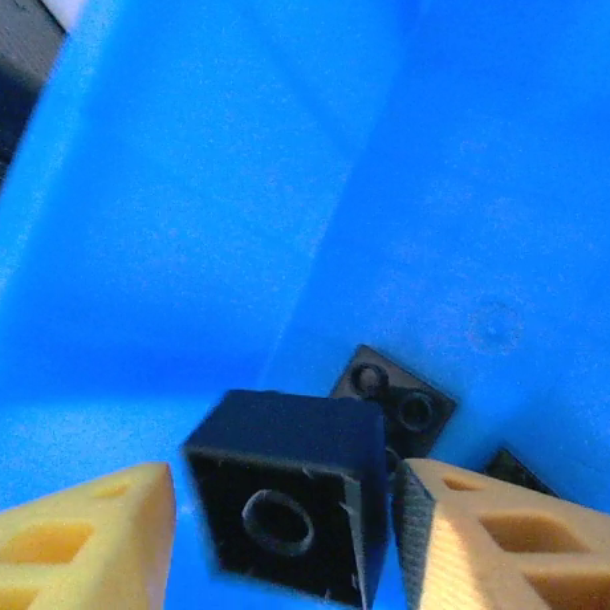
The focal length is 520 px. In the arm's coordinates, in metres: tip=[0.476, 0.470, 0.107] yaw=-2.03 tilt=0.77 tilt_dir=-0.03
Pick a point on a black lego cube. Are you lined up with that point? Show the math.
Black lego cube: at (287, 467)
Going straight down, the gripper lands at: (284, 490)
Offset right in the picture ≈ 0.004 m
Offset up in the picture ≈ 0.005 m
Picture right, in the arm's axes = (cos(yaw), sin(yaw)) = (cos(-2.03), sin(-2.03)) = (-0.443, -0.896)
Picture up, in the arm's axes = (-sin(yaw), cos(yaw)) = (0.896, -0.443)
Move = offset right · picture right + offset up · picture up = 0.004 · (-0.443, -0.896) + 0.005 · (0.896, -0.443) = (0.003, -0.006) m
New position = tip + move = (0.476, 0.470) + (0.003, -0.006) = (0.479, 0.464) m
Distance to move = √(0.003² + (-0.006)²) = 0.007 m
Lined up (within 0.02 m)? 0.007 < 0.02, so yes
